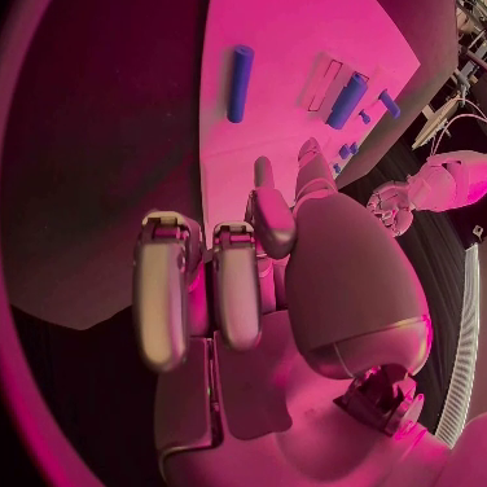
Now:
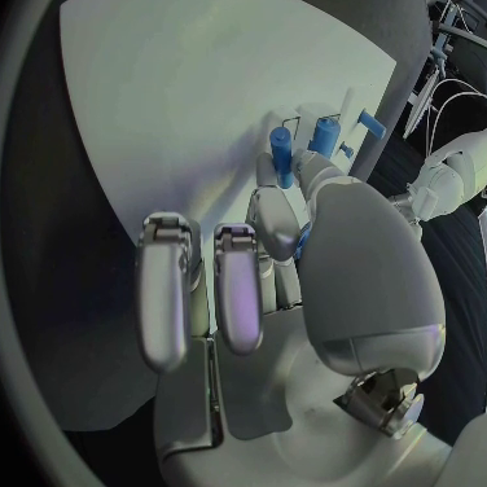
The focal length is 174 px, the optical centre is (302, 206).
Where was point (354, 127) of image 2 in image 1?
[374, 103]
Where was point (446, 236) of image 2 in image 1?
[431, 253]
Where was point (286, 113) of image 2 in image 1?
[334, 55]
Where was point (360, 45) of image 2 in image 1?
[394, 35]
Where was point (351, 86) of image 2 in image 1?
[380, 64]
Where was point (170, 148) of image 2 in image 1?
[258, 35]
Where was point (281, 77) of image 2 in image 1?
[337, 30]
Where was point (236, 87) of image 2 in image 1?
[310, 20]
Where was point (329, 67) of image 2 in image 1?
[368, 41]
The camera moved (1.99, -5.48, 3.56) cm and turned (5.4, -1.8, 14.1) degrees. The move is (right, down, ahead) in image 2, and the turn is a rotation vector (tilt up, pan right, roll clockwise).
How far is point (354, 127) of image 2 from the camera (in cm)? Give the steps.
Same point in image 1: (374, 103)
Lens distortion: too large to triangulate
Depth ~ 24.8 cm
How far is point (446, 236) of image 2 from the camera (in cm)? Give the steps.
Same point in image 1: (431, 253)
Lens distortion: too large to triangulate
Depth ~ 132.7 cm
